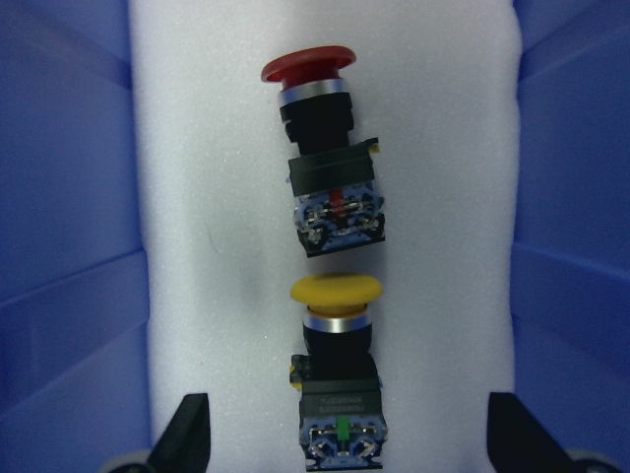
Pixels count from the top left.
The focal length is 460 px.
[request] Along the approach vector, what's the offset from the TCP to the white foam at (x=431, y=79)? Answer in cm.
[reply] 6
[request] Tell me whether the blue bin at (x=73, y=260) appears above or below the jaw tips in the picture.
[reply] above
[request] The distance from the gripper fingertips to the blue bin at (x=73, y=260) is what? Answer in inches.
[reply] 4
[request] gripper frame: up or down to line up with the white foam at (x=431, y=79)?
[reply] up
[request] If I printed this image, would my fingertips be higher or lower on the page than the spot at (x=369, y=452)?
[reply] higher
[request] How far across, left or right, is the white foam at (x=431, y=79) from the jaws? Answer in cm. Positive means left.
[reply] -4
